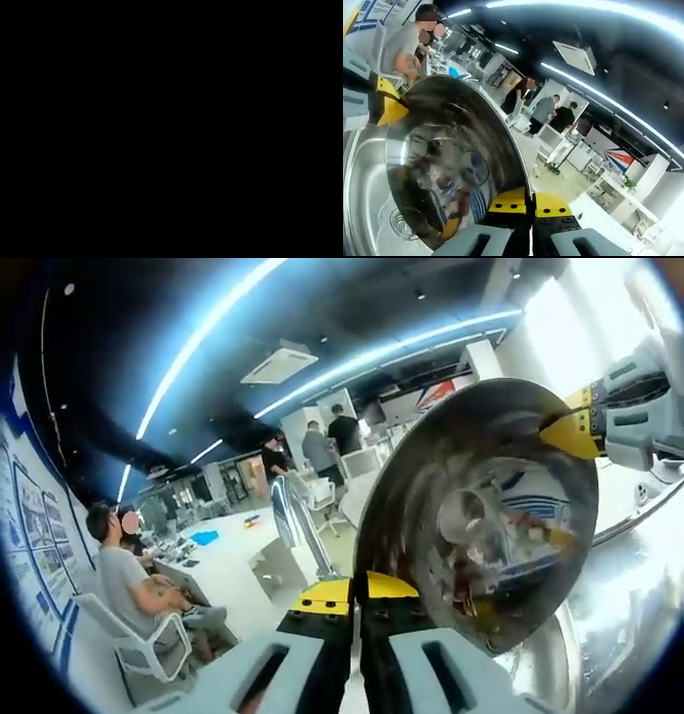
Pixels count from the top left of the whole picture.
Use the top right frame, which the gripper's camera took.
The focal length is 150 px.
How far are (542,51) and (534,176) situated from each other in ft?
12.219

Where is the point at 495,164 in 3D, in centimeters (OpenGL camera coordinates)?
(-1.6, -3.3, -13.2)

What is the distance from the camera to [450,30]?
4600 mm

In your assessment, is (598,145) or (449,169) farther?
(598,145)

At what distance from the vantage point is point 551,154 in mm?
2548

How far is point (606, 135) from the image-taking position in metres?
5.037

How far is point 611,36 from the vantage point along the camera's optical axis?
71.31 inches

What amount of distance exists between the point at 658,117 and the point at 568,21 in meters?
3.219

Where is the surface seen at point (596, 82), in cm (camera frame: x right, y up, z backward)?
(231.8, 127.9, -356.8)

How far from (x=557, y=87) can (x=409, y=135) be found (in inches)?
212.74

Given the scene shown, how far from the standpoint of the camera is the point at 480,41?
17.822 feet

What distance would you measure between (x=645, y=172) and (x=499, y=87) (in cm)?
643.8

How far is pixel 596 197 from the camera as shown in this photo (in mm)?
3496

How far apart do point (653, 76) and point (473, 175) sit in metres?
3.175

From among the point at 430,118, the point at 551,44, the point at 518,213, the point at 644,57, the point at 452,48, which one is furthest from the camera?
the point at 452,48

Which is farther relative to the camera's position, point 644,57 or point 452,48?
point 452,48

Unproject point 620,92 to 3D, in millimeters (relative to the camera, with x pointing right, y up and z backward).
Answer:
(2763, 898, -3090)

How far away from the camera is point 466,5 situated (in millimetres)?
3856

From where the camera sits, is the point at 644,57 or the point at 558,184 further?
the point at 558,184

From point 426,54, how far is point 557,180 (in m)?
3.629

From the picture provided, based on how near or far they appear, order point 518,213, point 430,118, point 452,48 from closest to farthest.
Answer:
point 518,213 → point 430,118 → point 452,48

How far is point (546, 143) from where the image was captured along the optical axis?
259.3cm

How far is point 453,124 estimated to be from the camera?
5.67 inches
